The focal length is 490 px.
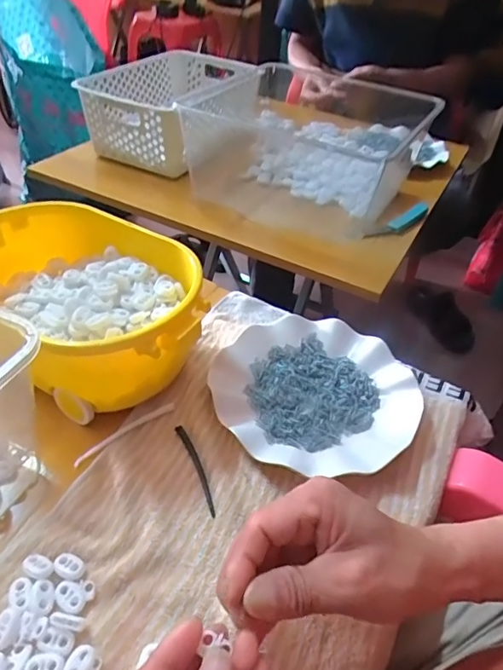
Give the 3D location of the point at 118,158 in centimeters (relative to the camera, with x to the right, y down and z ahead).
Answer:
(-21.8, -29.0, 80.7)

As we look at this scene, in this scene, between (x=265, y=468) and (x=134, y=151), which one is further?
(x=134, y=151)

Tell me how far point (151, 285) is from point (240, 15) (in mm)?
1829

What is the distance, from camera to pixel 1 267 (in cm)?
49.2

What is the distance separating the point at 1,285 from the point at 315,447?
34.7 centimetres

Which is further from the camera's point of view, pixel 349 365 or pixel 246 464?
pixel 349 365

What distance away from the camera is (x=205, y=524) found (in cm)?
36.5

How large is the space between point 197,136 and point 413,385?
491 mm

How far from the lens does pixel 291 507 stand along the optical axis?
0.272 m

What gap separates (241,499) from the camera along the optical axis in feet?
1.238

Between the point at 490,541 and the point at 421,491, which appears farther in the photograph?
the point at 421,491

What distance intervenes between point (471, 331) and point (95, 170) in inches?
40.75

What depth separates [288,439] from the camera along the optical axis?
1.359 ft

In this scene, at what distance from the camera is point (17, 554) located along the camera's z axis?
339 millimetres

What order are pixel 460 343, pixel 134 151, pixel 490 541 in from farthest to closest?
pixel 460 343, pixel 134 151, pixel 490 541

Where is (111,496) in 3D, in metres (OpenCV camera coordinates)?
(-0.108, 0.124, 0.376)

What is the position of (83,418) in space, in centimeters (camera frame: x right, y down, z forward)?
(-14.3, 7.1, 41.7)

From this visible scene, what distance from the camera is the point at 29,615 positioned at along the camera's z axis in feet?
1.010

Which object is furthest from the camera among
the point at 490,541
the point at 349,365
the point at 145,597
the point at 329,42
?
the point at 329,42

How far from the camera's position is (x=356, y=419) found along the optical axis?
0.438 meters

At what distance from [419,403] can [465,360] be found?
96.9 centimetres

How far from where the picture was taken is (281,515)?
270mm

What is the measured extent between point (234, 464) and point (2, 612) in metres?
0.180
